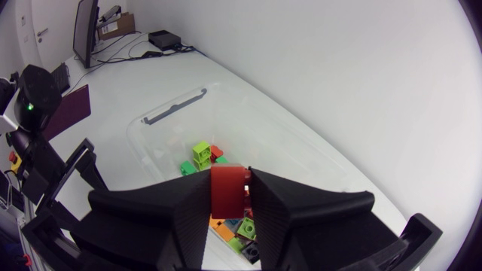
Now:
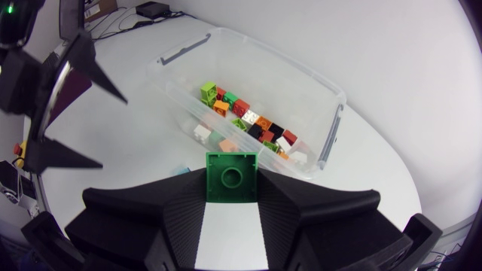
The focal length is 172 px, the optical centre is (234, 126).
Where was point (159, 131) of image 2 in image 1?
[147, 183]
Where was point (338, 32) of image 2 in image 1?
[352, 85]
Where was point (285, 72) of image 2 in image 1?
[287, 143]
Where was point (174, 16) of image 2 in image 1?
[184, 51]
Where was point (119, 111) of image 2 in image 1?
[112, 151]
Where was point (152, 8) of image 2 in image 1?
[163, 39]
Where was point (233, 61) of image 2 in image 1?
[231, 121]
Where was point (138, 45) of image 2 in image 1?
[142, 79]
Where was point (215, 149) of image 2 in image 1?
hidden
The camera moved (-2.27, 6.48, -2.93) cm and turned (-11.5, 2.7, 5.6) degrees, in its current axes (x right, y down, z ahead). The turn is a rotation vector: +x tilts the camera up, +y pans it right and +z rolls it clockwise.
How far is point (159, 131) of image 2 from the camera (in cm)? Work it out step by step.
In image 1: (147, 183)
Lens distortion: too large to triangulate
Depth by eye ≈ 36.4 cm
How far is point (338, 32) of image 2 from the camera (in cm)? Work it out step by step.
In image 1: (352, 85)
Lens distortion: too large to triangulate
Depth by eye ≈ 37.8 cm
